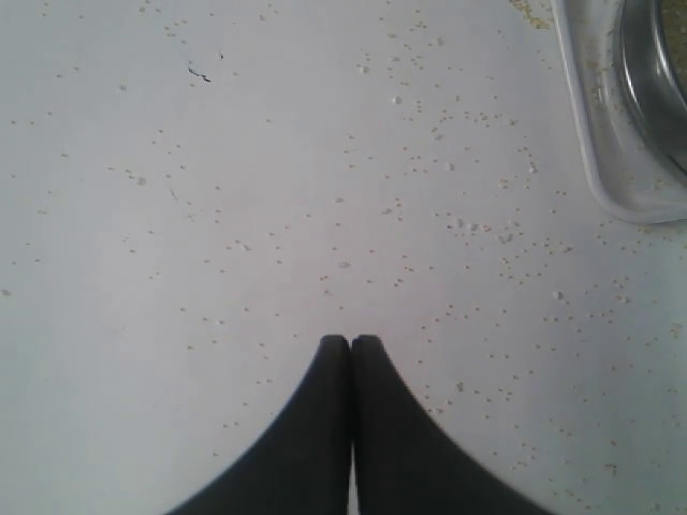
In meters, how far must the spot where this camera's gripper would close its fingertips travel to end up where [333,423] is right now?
0.039

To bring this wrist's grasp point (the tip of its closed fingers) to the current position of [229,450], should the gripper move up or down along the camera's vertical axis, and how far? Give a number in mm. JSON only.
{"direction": "down", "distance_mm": 86}

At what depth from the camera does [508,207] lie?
0.312 meters

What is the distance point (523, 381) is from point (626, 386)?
6.1 centimetres

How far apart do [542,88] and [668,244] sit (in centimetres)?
11.8

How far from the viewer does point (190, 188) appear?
29.9cm

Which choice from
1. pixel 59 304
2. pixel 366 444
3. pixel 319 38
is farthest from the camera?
pixel 319 38

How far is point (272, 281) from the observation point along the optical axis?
0.298 metres

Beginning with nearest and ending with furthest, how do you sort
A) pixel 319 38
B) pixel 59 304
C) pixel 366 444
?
1. pixel 366 444
2. pixel 59 304
3. pixel 319 38

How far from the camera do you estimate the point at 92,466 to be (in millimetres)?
284

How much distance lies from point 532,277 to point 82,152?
0.266 metres

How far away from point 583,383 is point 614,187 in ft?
0.382

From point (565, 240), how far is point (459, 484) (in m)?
0.276

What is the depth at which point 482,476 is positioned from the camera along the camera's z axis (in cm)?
6.7

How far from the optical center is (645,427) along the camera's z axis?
1.010 ft

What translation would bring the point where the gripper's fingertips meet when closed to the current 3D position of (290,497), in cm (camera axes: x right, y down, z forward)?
(-0.8, -0.2, -5.8)

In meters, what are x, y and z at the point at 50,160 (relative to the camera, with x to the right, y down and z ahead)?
(-0.161, -0.041, 0.295)

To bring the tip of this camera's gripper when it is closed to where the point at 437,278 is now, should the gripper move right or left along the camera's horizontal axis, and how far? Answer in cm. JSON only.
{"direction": "right", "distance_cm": 5.4}

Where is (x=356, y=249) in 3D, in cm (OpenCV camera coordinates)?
(0.9, 0.9, 30.3)

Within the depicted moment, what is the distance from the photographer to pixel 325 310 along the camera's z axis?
0.299 metres

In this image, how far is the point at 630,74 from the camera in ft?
1.035

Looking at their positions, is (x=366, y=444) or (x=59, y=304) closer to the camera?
(x=366, y=444)

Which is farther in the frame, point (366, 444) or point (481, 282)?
point (481, 282)

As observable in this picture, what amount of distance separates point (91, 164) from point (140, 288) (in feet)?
0.243

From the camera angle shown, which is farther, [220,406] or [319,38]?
[319,38]

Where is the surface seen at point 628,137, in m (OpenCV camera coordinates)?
(0.171, -0.057, 0.318)

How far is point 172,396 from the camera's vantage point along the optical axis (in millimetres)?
289
